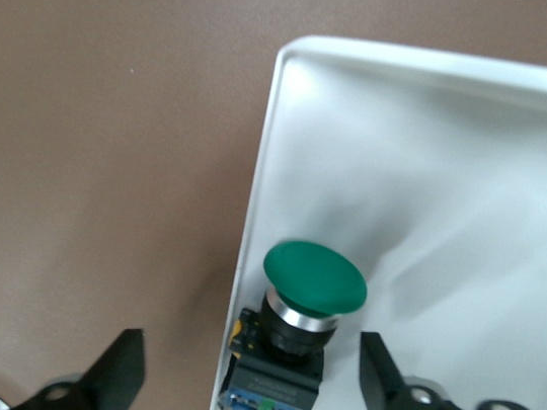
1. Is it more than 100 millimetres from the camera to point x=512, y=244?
yes
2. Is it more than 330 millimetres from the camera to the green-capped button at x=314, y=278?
no
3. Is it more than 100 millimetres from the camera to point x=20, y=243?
yes
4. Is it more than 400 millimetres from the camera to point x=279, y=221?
no
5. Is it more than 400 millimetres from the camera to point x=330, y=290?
no
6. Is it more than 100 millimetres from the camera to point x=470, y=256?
yes
